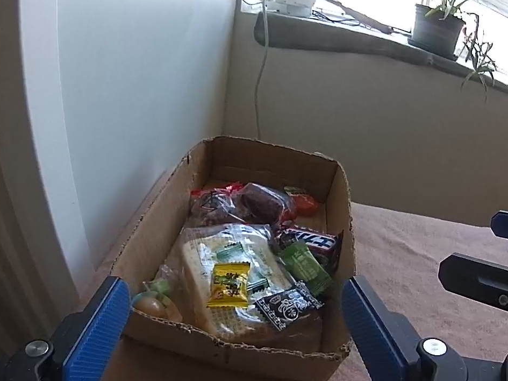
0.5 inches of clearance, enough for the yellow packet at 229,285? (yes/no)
no
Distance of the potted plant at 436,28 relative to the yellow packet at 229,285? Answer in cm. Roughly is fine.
around 79 centimeters
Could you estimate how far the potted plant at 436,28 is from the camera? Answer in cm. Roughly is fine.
around 63 centimeters
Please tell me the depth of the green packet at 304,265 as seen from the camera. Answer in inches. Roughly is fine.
around 10 inches
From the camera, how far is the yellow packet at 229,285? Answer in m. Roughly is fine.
around 0.23 meters
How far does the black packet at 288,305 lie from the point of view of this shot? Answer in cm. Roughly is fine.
around 22 centimeters
